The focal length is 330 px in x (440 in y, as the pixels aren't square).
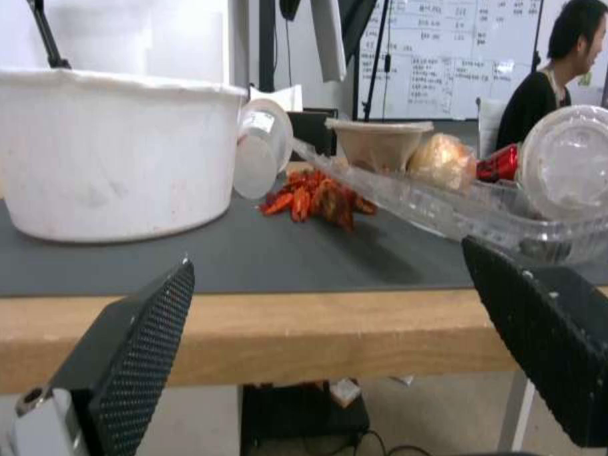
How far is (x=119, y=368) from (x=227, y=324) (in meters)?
0.088

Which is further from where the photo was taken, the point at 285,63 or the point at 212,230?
the point at 285,63

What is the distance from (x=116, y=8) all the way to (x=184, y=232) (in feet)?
2.059

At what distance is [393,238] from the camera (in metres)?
0.278

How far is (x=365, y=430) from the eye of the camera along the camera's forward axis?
1.063m

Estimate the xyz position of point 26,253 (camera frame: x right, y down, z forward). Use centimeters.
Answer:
(-19.3, 1.3, 21.9)

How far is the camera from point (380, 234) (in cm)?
28.4

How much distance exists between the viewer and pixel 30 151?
0.691 ft

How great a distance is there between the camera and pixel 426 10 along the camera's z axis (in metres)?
2.487

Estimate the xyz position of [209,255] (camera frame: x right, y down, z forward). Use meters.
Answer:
(-0.067, 0.015, 0.230)

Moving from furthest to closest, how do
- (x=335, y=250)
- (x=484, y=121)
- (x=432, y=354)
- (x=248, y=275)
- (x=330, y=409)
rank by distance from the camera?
(x=484, y=121) > (x=330, y=409) > (x=335, y=250) > (x=248, y=275) > (x=432, y=354)

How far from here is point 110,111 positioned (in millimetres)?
208

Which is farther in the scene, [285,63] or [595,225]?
[285,63]

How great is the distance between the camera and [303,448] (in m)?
1.064

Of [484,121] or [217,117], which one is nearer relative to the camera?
[217,117]

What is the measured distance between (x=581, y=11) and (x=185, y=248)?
211.5 cm

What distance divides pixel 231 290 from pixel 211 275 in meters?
0.024

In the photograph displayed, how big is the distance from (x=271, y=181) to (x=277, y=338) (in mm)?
236

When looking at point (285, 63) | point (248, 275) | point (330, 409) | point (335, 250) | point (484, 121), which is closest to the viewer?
point (248, 275)

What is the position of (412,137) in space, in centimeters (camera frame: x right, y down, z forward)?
(13.3, -8.3, 40.1)

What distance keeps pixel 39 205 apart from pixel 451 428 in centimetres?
131.2

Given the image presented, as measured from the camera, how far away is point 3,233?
9.79 inches

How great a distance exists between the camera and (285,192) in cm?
35.5
